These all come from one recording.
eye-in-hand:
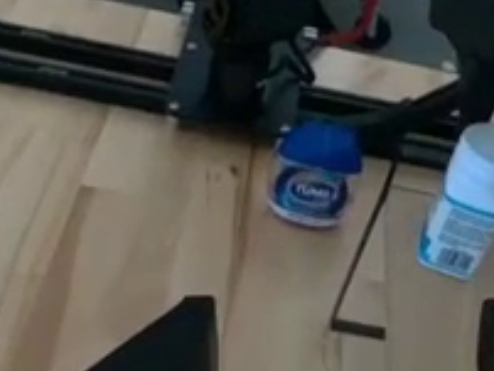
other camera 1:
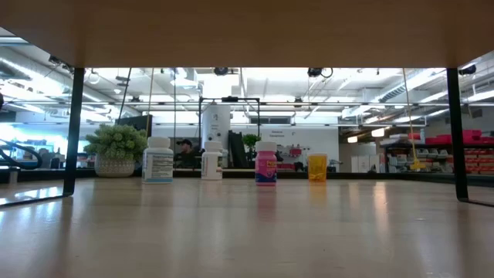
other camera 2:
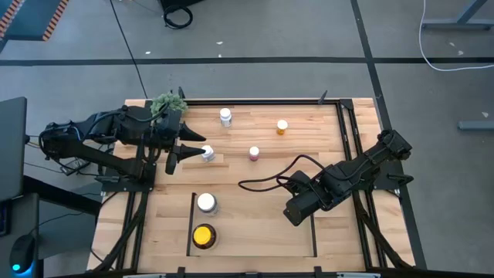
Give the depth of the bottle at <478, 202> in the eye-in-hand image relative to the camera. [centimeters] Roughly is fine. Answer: 44
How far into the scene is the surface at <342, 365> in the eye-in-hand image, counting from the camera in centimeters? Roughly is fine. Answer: 60
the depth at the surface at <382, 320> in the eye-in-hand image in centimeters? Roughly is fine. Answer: 64
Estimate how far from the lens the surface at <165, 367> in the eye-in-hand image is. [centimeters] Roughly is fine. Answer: 8
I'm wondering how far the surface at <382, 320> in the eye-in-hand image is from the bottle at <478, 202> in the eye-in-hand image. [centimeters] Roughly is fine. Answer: 22
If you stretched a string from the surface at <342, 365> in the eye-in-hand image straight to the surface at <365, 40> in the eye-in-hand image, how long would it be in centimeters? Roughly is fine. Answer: 211
